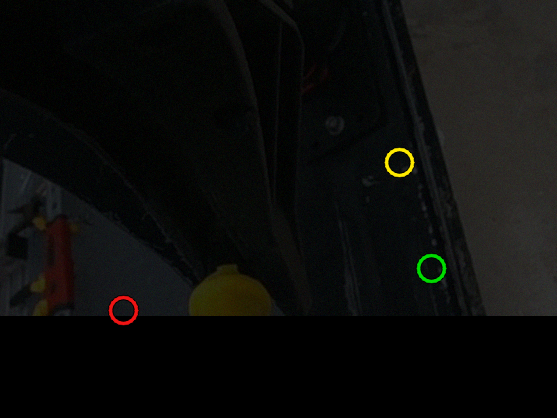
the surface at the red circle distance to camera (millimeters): 589
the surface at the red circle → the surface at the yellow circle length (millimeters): 300
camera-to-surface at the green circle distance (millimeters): 388
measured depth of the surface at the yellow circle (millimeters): 430
